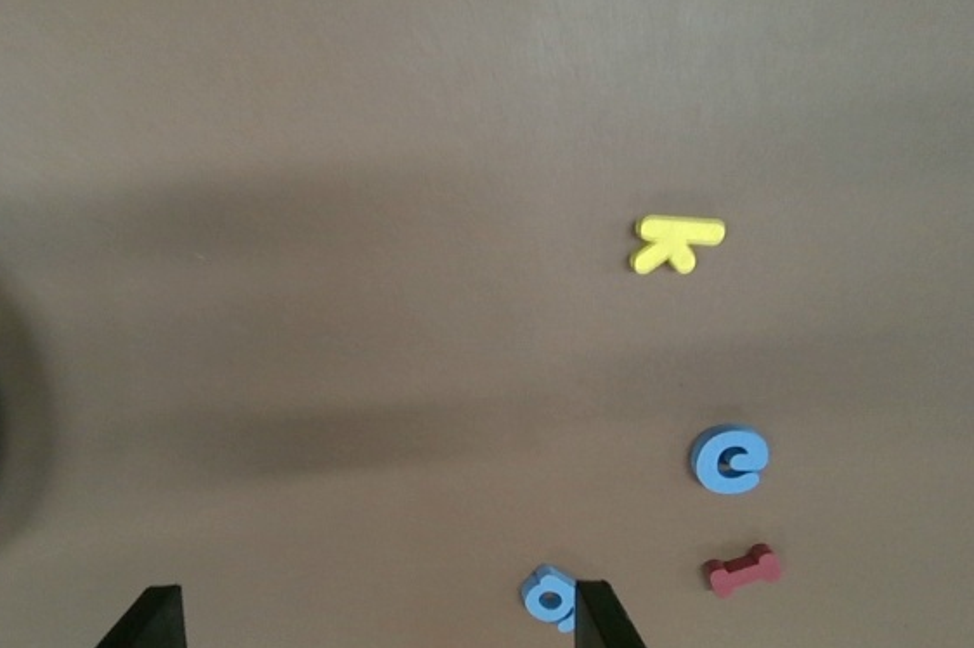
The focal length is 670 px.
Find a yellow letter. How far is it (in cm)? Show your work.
Location: (675, 245)
Opposite edges: (640, 245), (718, 245)
Apparent size = 718 − 640 = 78 px
True size ≈ 3.0 cm
Depth = focal length × true size / apparent size = 670 × 3.0 / 78 = 25.8 cm
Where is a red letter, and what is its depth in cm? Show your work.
Location: (744, 570)
Opposite edges: (708, 583), (778, 557)
Apparent size = √((778 − 708)² + (583 − 557)²) = 75 px
True size ≈ 3.4 cm
Depth = focal length × true size / apparent size = 670 × 3.4 / 75 = 30.4 cm
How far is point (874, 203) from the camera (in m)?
0.266
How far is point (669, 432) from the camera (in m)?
0.298
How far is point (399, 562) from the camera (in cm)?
31.9
